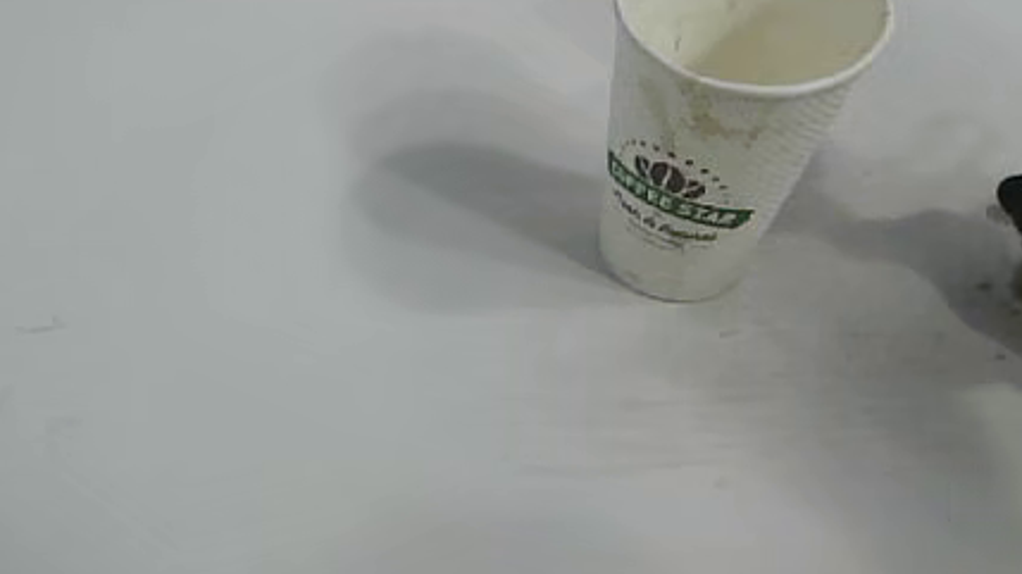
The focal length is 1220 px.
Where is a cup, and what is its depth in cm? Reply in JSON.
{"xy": [753, 27], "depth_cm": 42.0}
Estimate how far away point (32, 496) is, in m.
0.418
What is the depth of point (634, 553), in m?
0.401
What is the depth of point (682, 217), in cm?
42.5
